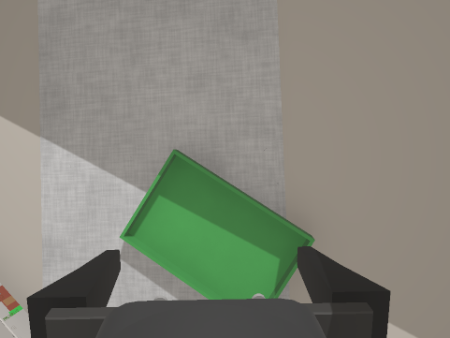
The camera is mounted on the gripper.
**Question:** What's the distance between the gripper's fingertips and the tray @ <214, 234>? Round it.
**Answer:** about 5 inches

